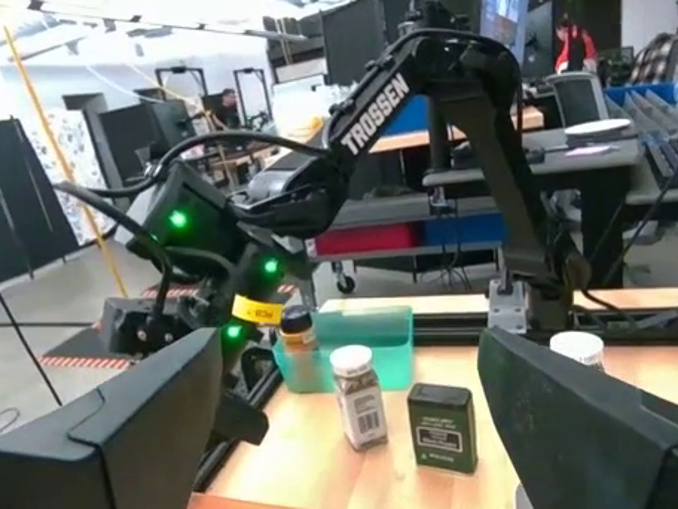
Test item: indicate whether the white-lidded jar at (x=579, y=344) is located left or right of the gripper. right
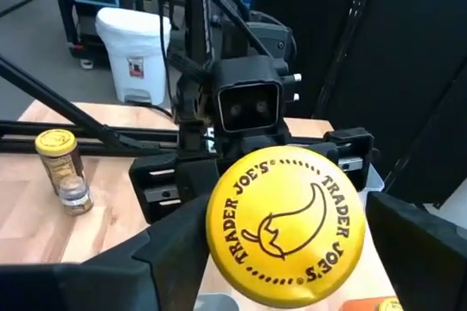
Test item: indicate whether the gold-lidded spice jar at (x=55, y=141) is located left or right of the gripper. left
